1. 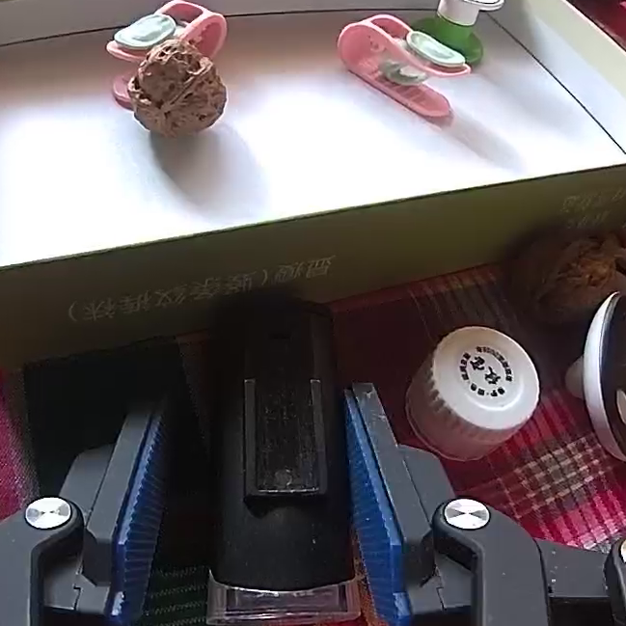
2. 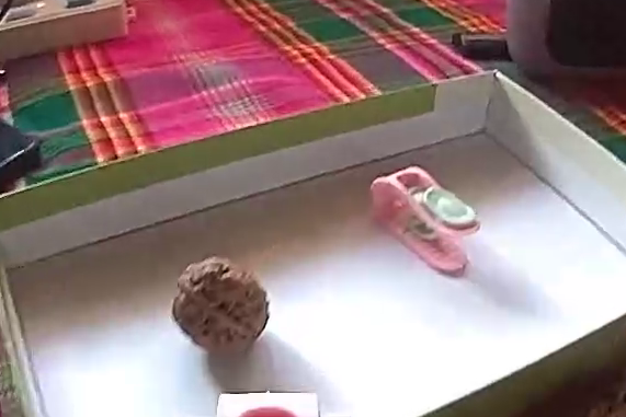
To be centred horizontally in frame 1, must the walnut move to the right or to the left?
right
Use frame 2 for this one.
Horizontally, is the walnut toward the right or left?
left
